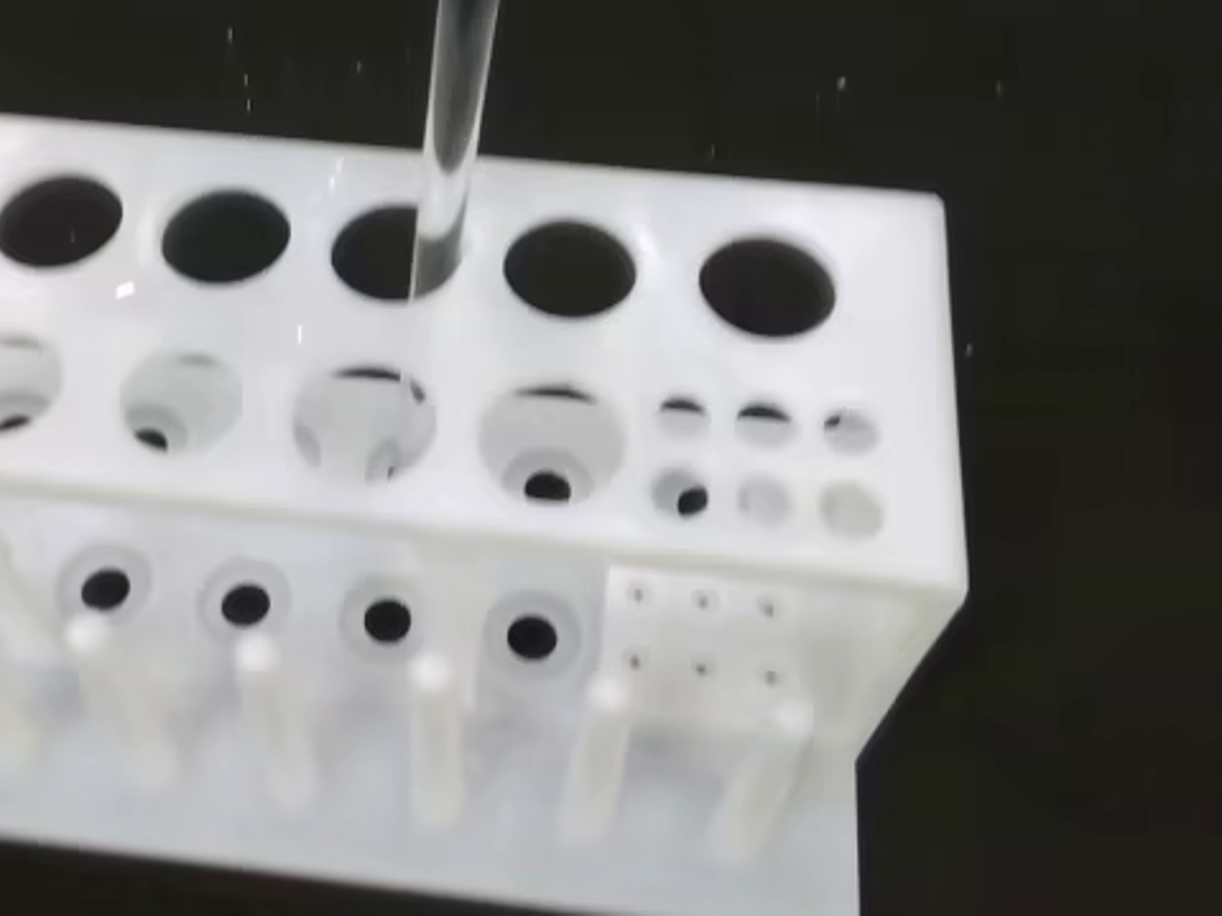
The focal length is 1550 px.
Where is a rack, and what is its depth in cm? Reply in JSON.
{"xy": [279, 460], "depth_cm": 23.2}
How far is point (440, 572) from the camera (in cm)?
23.9
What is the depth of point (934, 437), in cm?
23.1
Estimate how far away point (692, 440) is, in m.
0.233
